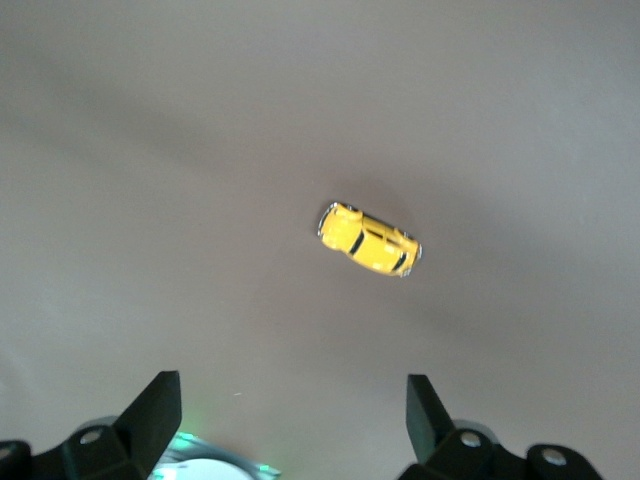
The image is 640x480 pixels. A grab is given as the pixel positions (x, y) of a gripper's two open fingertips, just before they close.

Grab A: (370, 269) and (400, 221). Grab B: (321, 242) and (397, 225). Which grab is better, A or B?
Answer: A

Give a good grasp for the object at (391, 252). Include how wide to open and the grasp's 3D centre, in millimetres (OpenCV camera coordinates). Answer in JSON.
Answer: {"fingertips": [[353, 272], [388, 204]], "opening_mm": 87, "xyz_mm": [51, -2, 412]}

